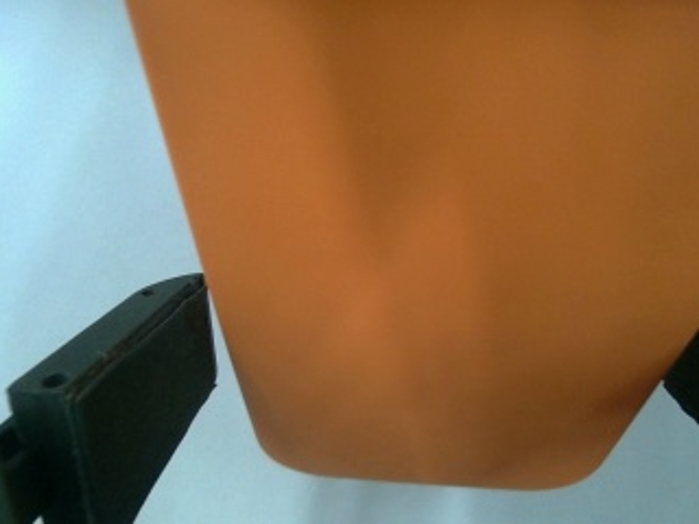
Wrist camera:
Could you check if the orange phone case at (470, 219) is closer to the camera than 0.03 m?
no
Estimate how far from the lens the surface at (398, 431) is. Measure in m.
about 0.083 m
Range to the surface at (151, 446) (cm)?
about 6.8 cm
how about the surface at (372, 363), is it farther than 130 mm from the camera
no
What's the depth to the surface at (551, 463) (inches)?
about 3.6 in
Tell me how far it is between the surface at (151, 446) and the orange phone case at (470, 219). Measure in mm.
about 53 mm
